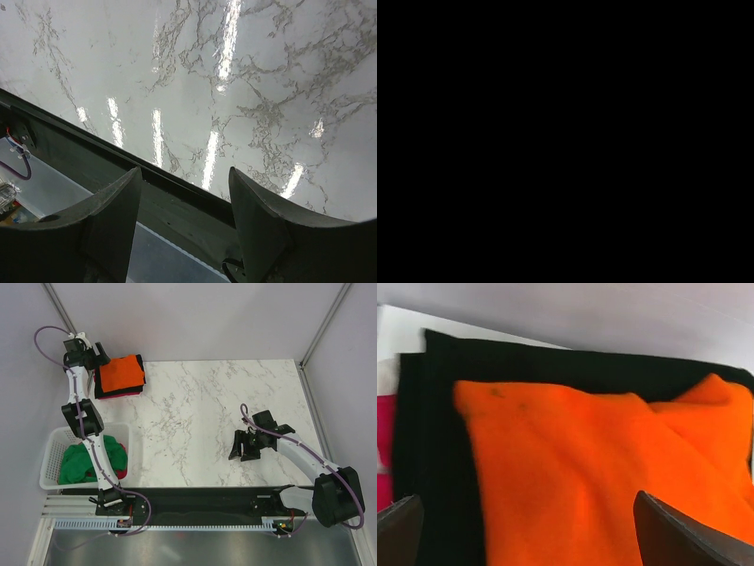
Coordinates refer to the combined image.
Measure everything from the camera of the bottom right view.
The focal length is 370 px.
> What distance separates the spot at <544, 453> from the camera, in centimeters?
I'd estimate 20.0 centimeters.
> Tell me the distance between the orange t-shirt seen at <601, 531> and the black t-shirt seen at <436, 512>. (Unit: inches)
The distance is about 3.6 inches.
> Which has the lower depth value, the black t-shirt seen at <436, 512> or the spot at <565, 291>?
The black t-shirt seen at <436, 512>.
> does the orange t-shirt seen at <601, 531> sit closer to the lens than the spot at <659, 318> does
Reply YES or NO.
YES
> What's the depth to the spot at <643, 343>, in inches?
It's 11.5 inches away.
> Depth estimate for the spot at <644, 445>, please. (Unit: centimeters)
Maybe 21.4 centimeters.
